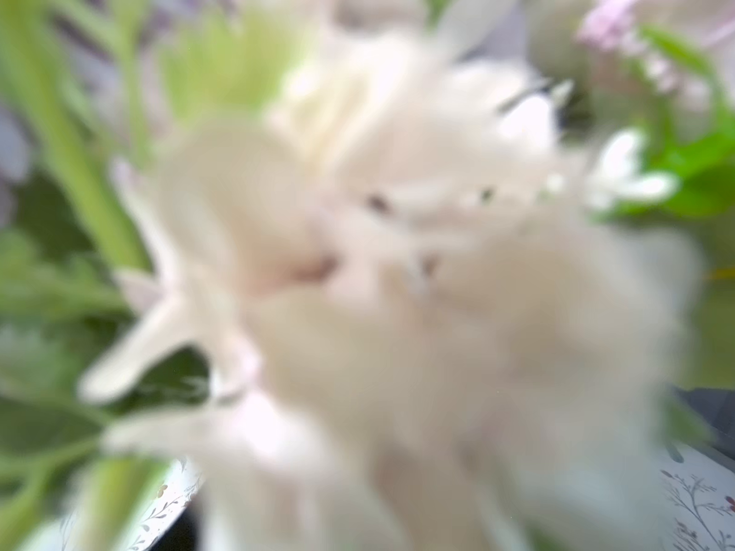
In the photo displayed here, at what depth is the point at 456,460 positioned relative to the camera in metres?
0.073

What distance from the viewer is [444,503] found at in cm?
6.7

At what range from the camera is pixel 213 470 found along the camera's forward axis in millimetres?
60

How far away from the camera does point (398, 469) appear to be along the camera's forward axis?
7.0 centimetres

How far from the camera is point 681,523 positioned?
0.329 m

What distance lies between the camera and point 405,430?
0.074 m

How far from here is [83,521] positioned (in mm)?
63

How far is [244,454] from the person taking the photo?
0.079m

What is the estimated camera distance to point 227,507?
70 millimetres
